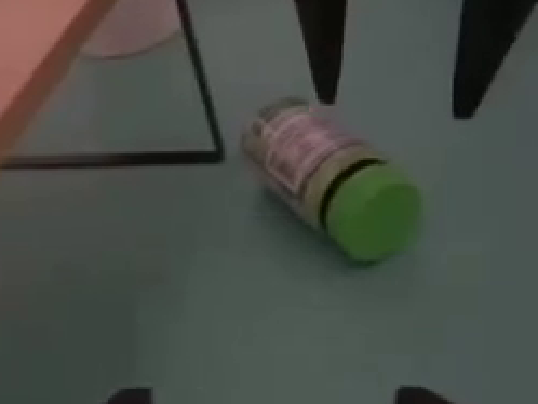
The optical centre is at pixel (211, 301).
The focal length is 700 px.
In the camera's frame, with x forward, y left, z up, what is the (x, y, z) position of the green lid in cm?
(32.9, -7.7, 4.5)
